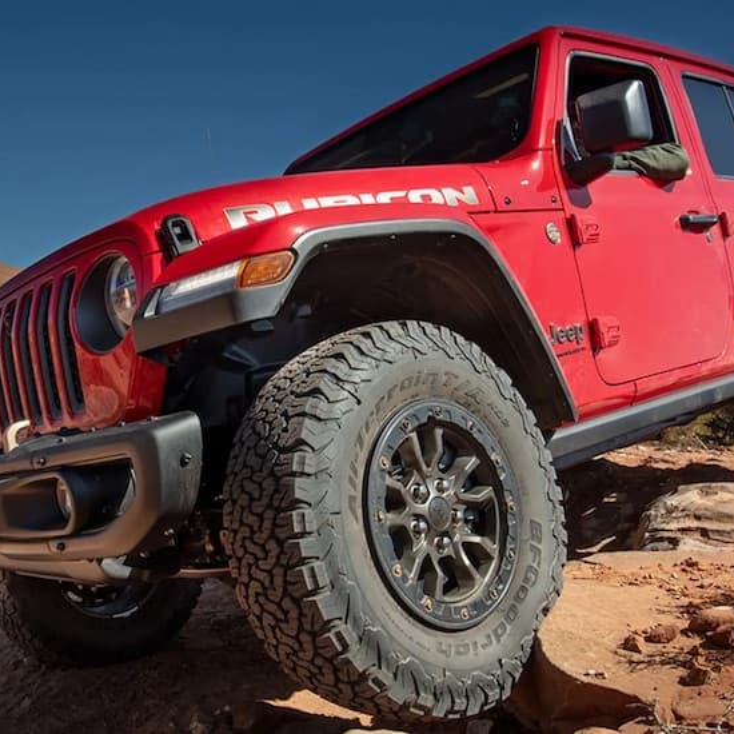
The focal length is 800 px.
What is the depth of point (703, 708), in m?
1.854
